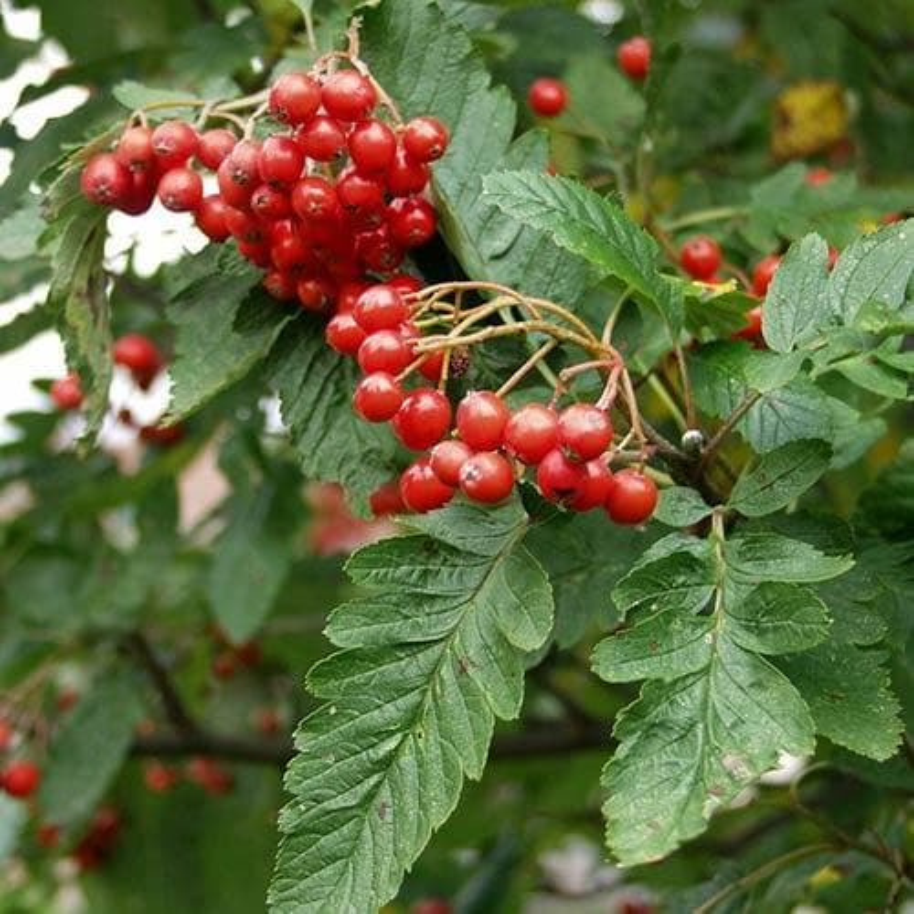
Input: What distance separates the bright red fruit near <423, 419> from the camera, in cm?
Output: 38.7
Input: The cluster of red berries near <291, 183> from the bright red fruit near <423, 419>, distance, in cm?
Output: 4.7
